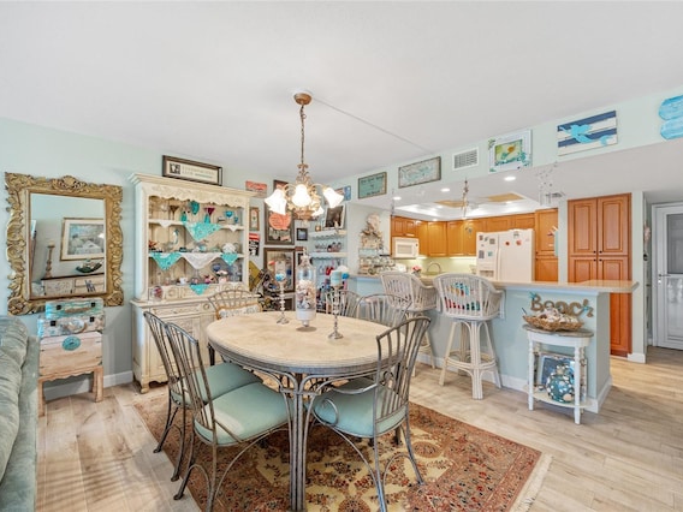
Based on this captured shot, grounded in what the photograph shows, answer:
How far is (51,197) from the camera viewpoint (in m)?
2.97

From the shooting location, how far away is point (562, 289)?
2591mm

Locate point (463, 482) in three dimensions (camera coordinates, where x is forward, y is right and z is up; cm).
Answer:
(175, 69, -128)

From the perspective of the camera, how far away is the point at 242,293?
3.60 m

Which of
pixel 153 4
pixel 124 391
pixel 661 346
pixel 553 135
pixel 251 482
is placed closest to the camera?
pixel 153 4

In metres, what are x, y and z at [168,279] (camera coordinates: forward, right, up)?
(3.63, -1.93, -0.26)

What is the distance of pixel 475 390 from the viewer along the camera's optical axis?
2.78m

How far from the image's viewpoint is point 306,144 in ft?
10.6

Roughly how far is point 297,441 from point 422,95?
7.63 ft

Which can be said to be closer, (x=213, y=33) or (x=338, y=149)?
(x=213, y=33)

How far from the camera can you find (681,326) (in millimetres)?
4281

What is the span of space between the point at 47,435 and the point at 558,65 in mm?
4203

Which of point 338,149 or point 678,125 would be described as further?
point 338,149

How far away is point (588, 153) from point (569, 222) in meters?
2.33

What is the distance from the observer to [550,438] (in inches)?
85.3

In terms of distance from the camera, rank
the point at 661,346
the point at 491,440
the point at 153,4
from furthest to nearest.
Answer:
the point at 661,346, the point at 491,440, the point at 153,4

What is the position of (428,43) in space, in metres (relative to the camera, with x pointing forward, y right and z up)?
(1.72, 0.48, 1.17)

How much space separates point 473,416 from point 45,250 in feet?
13.0

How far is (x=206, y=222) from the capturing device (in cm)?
372

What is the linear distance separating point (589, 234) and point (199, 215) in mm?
5097

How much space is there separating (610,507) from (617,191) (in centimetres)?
366

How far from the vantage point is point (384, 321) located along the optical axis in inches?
110

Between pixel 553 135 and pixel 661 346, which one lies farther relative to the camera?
pixel 661 346
